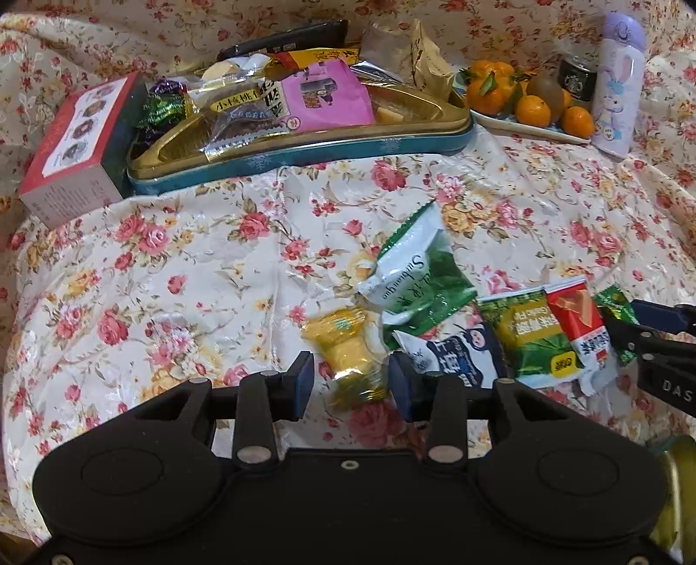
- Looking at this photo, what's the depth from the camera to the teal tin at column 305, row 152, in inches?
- approx. 8.6 inches
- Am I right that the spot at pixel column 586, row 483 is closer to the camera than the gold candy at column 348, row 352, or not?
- yes
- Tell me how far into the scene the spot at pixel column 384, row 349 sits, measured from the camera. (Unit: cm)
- approx. 17.2 centimeters
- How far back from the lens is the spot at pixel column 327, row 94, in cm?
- approx. 22.3 centimeters
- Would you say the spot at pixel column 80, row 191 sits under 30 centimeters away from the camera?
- yes
